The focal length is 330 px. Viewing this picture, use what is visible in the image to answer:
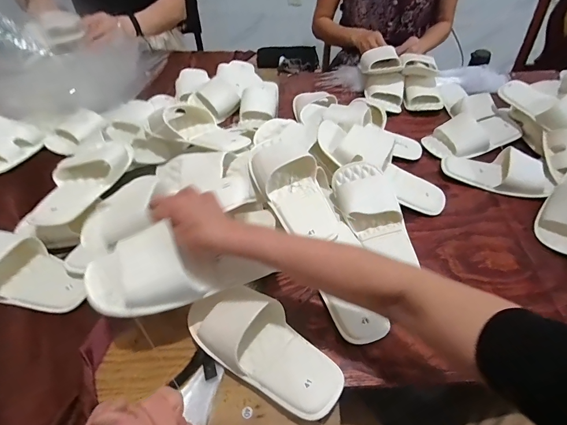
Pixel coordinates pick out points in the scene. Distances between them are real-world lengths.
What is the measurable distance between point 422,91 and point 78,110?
84.3cm

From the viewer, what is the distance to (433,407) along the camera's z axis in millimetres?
665

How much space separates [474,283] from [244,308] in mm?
361

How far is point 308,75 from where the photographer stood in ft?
3.340

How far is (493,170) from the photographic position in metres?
0.649

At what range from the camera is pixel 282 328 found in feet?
1.455

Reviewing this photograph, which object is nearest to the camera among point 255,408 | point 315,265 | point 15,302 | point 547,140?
point 315,265

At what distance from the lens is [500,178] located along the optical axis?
0.629 m

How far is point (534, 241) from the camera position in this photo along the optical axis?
535 millimetres

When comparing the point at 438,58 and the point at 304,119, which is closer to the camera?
the point at 304,119

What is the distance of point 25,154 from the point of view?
76.9cm

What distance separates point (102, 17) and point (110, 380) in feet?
3.247

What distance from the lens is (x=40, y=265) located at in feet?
1.838

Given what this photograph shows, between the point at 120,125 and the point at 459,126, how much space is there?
2.552 feet

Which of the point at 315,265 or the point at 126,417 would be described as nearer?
the point at 126,417

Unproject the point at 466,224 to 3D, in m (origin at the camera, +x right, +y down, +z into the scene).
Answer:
(0.345, 0.023, 0.576)

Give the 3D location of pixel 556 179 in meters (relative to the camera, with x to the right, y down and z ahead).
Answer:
(0.545, -0.067, 0.598)

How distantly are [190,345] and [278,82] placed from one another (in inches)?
31.64

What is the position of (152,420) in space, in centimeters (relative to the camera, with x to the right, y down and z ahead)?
(-9.4, 15.2, 23.9)

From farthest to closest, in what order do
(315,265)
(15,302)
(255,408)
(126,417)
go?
(15,302)
(255,408)
(315,265)
(126,417)

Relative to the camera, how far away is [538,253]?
1.686 feet

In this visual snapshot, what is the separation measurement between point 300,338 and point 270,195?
0.223m
